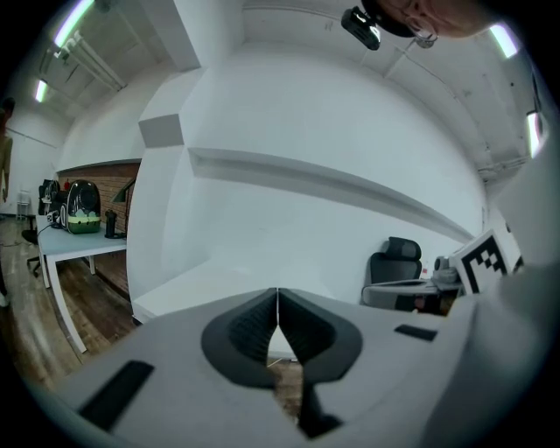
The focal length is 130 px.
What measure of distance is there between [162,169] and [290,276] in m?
1.108

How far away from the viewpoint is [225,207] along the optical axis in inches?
33.62

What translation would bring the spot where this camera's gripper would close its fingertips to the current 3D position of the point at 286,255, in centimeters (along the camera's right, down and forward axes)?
(3.9, 15.7, 76.1)

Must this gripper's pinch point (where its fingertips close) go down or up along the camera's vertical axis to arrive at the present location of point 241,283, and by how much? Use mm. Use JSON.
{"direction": "down", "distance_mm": 252}

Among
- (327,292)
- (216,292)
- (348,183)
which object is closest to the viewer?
(216,292)

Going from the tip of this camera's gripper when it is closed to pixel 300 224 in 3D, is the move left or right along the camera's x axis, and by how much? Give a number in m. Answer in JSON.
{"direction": "right", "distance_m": 0.133}

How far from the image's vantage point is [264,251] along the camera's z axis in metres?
0.864

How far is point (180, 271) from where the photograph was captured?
2.702 feet

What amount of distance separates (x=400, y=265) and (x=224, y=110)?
1.742 m

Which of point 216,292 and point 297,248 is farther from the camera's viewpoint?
point 297,248

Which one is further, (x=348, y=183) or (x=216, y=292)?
(x=348, y=183)

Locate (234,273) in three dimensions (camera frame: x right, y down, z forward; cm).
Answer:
(-26.0, 29.0, 72.2)

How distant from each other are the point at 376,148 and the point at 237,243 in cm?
119.3

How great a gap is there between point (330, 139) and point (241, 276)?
3.270 feet

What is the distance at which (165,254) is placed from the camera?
67.6 cm

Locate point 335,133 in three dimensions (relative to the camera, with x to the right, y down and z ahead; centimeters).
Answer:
(36.8, -59.5, 73.1)

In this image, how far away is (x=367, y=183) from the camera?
79.3 centimetres

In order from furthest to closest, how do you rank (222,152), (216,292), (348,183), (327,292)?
(348,183)
(222,152)
(327,292)
(216,292)

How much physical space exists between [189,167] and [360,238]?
1334 millimetres

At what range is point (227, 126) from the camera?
2.304 ft

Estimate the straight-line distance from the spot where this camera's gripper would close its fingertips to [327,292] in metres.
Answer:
0.708

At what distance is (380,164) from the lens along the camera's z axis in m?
0.746

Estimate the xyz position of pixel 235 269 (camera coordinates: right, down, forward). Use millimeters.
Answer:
(-272, 288, 773)

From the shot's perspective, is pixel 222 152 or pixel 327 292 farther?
pixel 222 152

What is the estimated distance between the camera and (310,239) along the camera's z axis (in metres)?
0.880

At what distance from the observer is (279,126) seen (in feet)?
2.349

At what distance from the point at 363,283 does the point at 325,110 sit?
52.55 inches
